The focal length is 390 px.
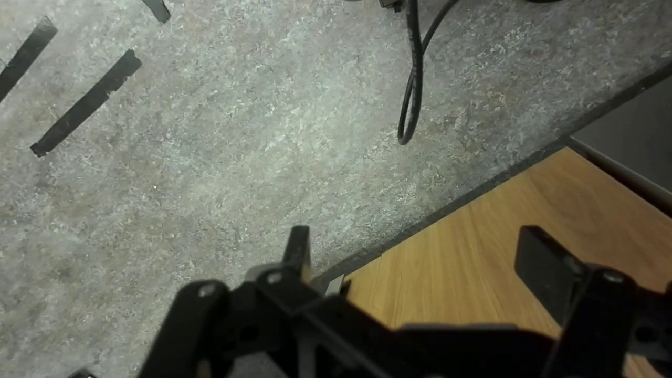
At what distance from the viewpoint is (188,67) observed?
3.116 ft

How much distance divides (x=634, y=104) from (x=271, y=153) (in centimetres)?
76.6

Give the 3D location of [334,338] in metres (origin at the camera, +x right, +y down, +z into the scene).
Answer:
(-0.001, 0.033, 0.085)

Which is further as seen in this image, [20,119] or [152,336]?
[152,336]

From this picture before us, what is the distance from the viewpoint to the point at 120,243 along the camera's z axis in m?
1.191

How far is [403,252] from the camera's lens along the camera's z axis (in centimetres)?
84.0

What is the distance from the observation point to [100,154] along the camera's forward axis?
1.081m

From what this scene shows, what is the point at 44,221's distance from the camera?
3.964 feet

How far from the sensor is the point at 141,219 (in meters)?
1.141

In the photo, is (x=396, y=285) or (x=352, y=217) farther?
(x=352, y=217)

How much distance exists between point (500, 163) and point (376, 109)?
1.050ft

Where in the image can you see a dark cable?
(412, 94)

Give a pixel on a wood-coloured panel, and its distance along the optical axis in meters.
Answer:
[451, 262], 0.674 meters

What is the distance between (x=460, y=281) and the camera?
606 millimetres

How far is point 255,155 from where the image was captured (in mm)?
1006

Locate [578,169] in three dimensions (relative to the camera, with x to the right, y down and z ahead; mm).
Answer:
(412, -34, 659)

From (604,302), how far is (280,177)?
3.115 ft

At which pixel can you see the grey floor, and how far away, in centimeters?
(236, 157), 101.6 centimeters

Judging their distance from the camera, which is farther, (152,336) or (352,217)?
(152,336)

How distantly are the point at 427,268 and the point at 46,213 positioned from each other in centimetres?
117.3
